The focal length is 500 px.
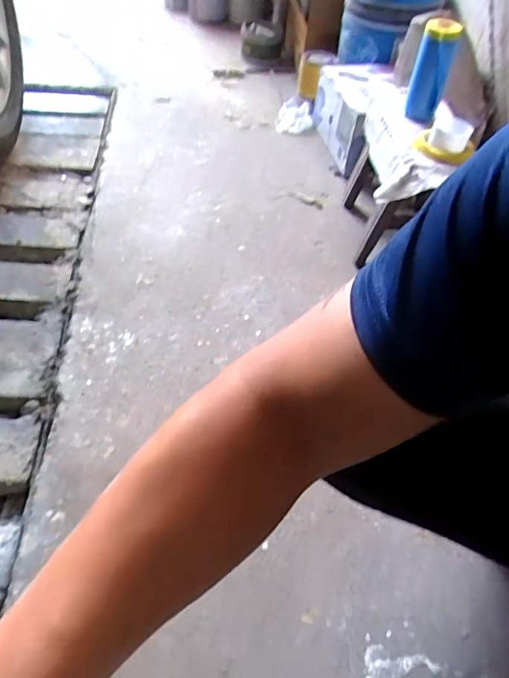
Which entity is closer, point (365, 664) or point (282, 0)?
point (365, 664)

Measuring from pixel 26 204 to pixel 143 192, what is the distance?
26.3 cm

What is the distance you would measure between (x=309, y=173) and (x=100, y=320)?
0.701 meters

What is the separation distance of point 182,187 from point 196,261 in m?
0.286

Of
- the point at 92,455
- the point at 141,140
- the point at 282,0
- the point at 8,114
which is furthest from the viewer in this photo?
the point at 282,0

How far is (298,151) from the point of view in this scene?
1.408 meters

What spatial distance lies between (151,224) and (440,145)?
0.599 m

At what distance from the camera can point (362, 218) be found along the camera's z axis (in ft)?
3.967

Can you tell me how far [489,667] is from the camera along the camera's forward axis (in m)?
0.578

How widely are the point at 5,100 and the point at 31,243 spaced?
0.372m

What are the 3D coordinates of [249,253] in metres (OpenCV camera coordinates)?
(-0.010, -0.179, 1.053)

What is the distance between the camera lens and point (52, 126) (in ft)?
4.483

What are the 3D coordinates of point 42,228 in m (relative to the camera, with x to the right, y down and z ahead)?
(-0.457, -0.238, 1.089)

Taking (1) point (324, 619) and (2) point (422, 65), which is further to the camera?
(2) point (422, 65)

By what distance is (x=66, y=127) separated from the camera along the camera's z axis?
53.27 inches

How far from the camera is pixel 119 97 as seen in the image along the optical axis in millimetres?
1511

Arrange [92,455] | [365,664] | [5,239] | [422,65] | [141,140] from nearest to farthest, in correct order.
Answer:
1. [365,664]
2. [92,455]
3. [422,65]
4. [5,239]
5. [141,140]

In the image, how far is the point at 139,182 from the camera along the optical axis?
1182 mm

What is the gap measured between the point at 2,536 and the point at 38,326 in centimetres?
38.4

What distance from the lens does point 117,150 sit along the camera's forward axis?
1303mm

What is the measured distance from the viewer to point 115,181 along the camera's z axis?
1183mm

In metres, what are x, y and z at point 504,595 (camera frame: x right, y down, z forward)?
(0.310, 0.318, 0.625)

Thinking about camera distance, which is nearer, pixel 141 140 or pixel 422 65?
pixel 422 65
